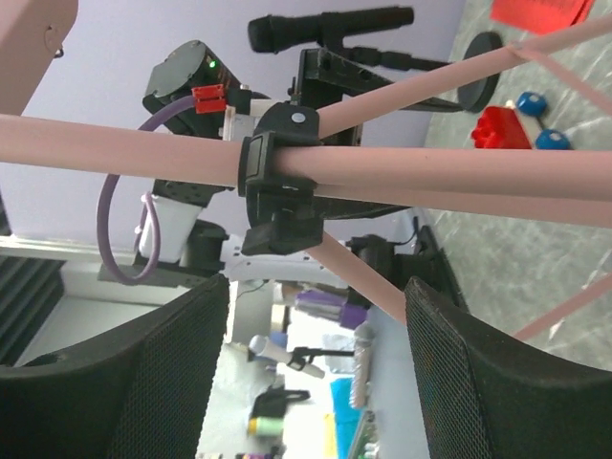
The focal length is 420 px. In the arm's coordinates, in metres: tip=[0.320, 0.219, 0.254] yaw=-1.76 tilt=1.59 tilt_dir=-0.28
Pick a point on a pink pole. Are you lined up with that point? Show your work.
Pink pole: pixel (343, 115)
Where the gripper would land if lowered vertically: right of the picture
Error right in the picture ~ 0.021 m, ignoring height (the point only appears left of the landing spot because of the viewpoint)
Error up in the picture ~ 0.082 m
Picture right, in the arm's axes = (cos(yaw), sin(yaw)) = (cos(-1.76), sin(-1.76)) = (-0.188, -0.982)
Picture up, in the arm's axes = (-sin(yaw), cos(yaw)) = (0.982, -0.188)
Move = error right * picture right + error up * picture up = 0.021 * (-0.188, -0.982) + 0.082 * (0.982, -0.188) = (0.077, -0.036) m
New position = tip + move = (0.320, 0.219) + (0.077, -0.036) = (0.397, 0.183) m
Distance to move = sqrt(0.077**2 + (-0.036)**2) = 0.085 m
Lined up (within 0.02 m)? 0.085 >= 0.02, so no
